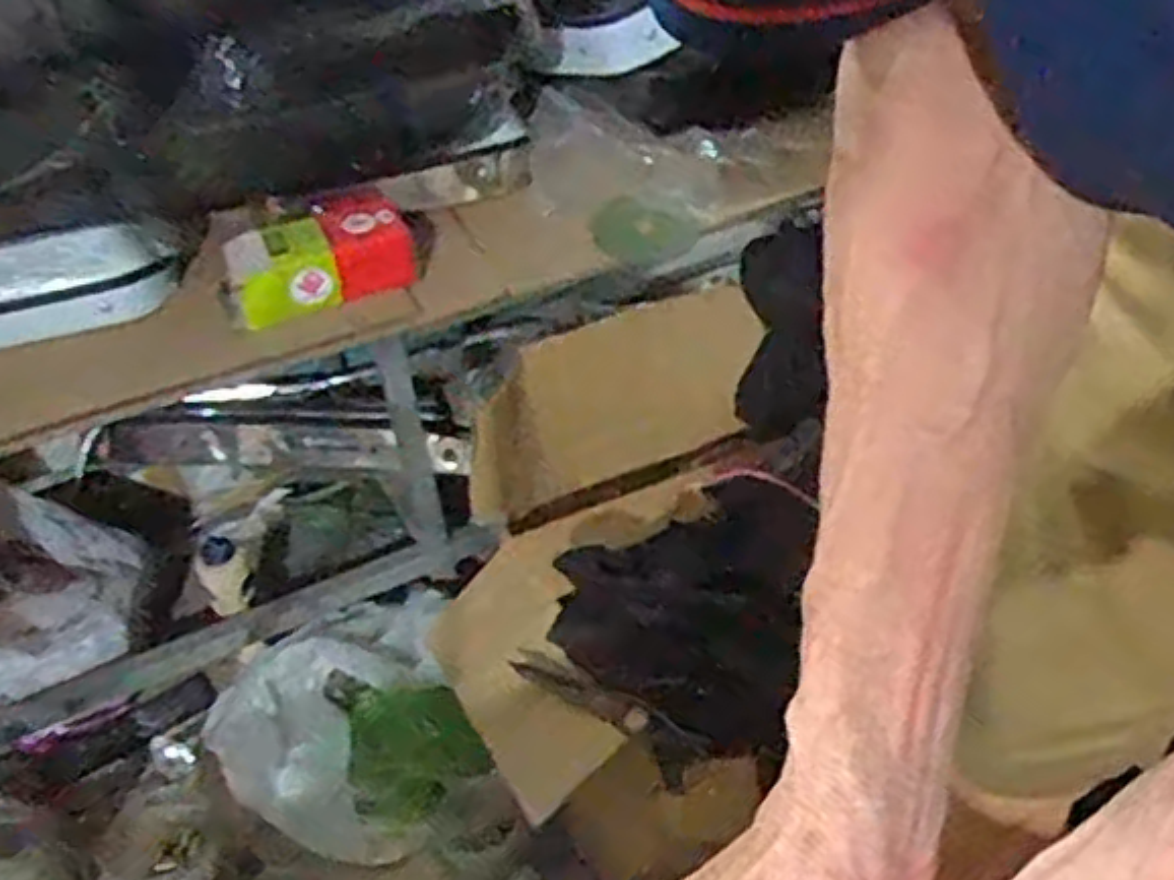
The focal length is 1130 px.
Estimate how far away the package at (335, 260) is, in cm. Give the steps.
Edges: (223, 288), (416, 231)
Real size ≈ 18.1 cm
Size in pixels = √((416 - 223)² + (288 - 231)²) = 201 px
Distance from the camera = focal length × real size / size in pixels = 1130 × 18.1 / 201 = 101.8 cm
